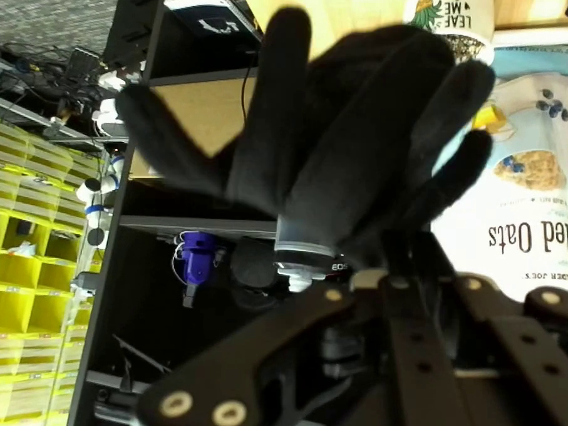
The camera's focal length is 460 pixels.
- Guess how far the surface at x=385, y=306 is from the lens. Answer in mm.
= 111
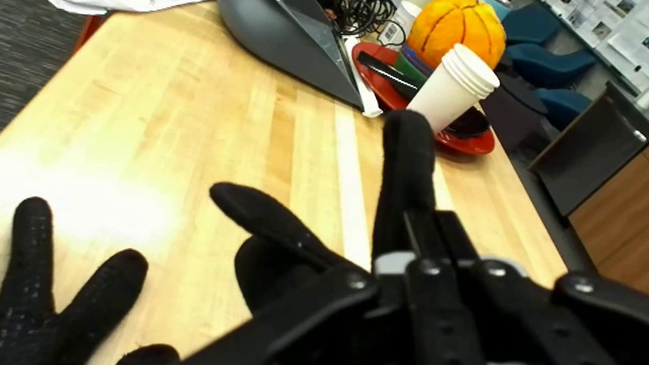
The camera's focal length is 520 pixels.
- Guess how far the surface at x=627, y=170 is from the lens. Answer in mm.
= 2707
